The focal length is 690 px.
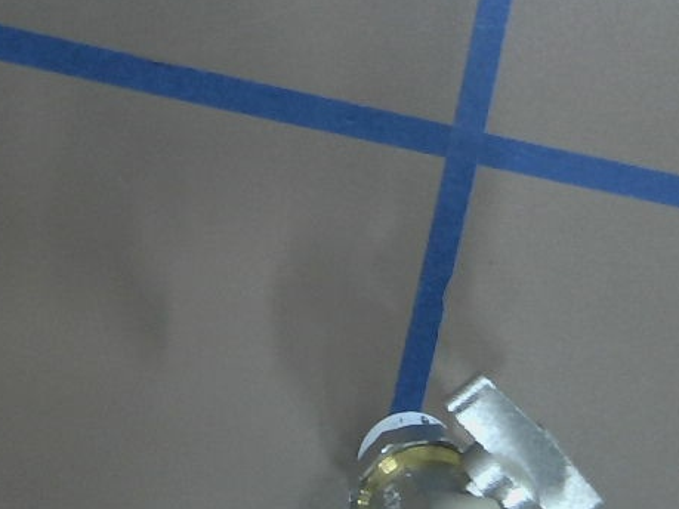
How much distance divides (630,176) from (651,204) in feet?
0.037

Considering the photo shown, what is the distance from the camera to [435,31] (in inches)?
7.97

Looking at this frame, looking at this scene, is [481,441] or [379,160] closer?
[481,441]

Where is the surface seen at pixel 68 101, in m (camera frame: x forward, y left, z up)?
(0.204, 0.079, 0.045)

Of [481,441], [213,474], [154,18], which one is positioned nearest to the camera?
[481,441]

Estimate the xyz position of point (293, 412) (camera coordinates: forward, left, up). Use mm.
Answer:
(220, 14, -50)

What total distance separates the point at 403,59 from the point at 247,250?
2.93 inches

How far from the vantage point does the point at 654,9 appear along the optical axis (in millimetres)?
202

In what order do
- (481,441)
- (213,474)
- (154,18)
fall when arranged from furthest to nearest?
(213,474)
(154,18)
(481,441)

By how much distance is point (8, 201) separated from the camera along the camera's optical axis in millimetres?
208

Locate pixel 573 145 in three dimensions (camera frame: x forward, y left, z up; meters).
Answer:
(0.208, -0.072, 0.034)

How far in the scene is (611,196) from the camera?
0.690 feet

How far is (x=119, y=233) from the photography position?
21.0cm

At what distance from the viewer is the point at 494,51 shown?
0.203m

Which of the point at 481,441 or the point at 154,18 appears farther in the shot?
the point at 154,18

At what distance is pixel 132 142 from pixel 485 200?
4.25 inches

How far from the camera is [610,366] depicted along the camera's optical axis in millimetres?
219

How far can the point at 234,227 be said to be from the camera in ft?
0.691

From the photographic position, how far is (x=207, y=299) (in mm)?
214

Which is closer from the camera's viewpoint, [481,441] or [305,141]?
[481,441]

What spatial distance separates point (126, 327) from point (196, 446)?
0.043 m

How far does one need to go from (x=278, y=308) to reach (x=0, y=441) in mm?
95

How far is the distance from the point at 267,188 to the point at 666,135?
0.410 ft
